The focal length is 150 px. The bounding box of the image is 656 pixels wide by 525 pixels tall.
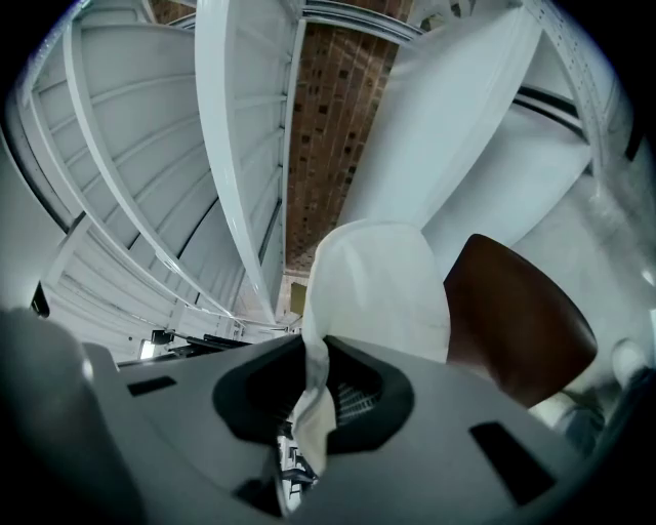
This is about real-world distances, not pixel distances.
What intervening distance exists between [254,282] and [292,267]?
114.2cm

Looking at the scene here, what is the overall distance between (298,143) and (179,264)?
2.830ft

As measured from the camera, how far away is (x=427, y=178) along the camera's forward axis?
255 mm

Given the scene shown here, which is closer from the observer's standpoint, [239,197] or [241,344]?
[239,197]

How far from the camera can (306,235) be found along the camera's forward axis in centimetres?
131.7

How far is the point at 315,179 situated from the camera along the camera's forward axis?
2.944 feet

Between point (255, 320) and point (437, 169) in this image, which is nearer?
point (437, 169)

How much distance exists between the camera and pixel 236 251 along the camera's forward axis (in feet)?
4.311

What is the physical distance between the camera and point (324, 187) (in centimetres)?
93.5

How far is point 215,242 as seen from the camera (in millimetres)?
926

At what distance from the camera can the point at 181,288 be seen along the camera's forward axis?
1.051 m

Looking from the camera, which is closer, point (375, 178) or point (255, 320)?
point (375, 178)

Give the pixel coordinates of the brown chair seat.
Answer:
(513, 318)

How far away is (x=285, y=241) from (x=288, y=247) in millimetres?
187

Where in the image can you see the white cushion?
(379,287)

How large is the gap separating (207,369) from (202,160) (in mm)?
1013

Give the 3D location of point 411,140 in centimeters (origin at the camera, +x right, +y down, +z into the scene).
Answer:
(22.4, -30.6, 30.1)

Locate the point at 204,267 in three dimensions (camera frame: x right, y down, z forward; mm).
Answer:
(-727, 33, 813)

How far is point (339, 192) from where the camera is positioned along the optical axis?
0.960 meters
